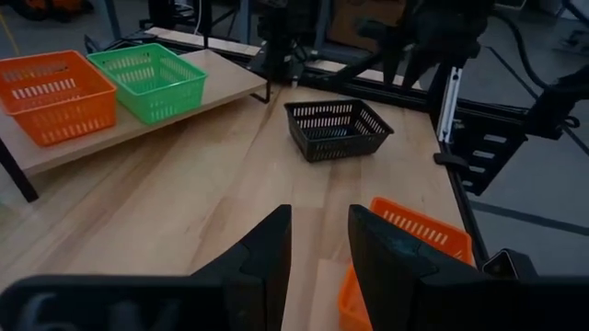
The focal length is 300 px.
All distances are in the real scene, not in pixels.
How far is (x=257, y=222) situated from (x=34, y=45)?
10.713 feet

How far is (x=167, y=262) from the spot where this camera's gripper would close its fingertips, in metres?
0.272

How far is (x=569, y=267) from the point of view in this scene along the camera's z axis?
1.497 m

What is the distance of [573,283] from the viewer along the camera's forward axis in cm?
3.5

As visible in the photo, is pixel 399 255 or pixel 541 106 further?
pixel 541 106

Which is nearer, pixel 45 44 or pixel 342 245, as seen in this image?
pixel 342 245

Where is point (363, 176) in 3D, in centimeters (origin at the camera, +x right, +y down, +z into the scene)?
(10.6, 1.2, 47.7)

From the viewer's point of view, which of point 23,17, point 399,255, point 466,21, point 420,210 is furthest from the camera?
point 23,17

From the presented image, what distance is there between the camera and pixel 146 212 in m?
0.366

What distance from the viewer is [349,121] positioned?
577 millimetres

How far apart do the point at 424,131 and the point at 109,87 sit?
55.4cm

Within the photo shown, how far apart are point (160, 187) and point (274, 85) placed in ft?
1.220

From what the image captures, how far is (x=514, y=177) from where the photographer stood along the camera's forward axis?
6.613 ft

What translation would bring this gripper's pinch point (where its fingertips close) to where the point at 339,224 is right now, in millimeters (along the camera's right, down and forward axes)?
(46, 55, 285)

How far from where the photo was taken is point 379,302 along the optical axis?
0.256 feet

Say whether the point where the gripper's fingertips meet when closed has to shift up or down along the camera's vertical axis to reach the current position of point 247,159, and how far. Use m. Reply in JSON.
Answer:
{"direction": "up", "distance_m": 0.033}

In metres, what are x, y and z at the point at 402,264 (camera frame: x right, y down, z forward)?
(0.023, 0.021, 0.065)

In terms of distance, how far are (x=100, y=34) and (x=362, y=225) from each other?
364.9cm

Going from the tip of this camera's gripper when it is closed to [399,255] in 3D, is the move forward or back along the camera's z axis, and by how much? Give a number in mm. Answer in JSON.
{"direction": "back", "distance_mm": 41}

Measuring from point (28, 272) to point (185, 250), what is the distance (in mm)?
146

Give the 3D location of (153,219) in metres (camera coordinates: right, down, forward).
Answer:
(-0.174, 0.061, 0.360)

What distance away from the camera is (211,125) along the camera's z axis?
1.713ft

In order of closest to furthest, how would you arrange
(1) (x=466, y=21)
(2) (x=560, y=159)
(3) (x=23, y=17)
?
(1) (x=466, y=21)
(2) (x=560, y=159)
(3) (x=23, y=17)

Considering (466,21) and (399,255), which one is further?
(466,21)

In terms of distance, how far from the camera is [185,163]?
1.450ft

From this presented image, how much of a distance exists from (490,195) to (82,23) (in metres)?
3.956

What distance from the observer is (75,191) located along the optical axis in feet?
1.228
